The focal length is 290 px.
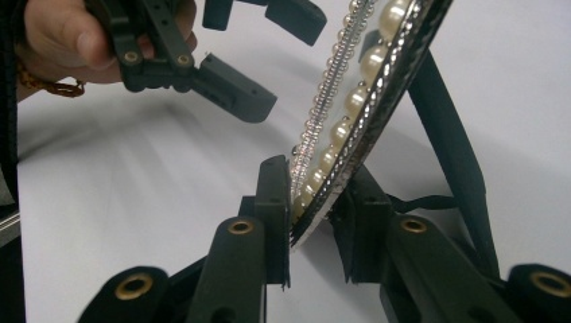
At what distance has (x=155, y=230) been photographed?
0.611 feet

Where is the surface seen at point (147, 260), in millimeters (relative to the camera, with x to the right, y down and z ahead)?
(-82, 59, 174)

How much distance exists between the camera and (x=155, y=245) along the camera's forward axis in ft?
0.589

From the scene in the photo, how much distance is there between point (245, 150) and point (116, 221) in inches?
3.94

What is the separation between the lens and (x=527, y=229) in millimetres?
154

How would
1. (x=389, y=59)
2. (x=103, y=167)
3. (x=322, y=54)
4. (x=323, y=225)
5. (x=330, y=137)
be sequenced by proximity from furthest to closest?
(x=322, y=54) > (x=103, y=167) > (x=323, y=225) > (x=330, y=137) > (x=389, y=59)

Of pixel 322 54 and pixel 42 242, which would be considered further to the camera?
pixel 322 54

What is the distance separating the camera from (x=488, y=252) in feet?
0.404

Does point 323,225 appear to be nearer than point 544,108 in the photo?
Yes

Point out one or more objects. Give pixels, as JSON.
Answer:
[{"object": "black strut", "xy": [447, 135]}]

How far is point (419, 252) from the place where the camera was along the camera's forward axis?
2.41 inches

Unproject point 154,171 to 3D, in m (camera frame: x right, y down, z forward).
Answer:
(-0.098, 0.008, 0.220)

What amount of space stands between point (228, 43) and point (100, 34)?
191mm

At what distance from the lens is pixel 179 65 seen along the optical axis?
5.52 inches

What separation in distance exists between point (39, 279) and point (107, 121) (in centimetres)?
14.4

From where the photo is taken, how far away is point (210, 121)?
0.248m

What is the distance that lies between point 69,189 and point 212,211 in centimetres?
12.2

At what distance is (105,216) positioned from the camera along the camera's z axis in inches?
7.88
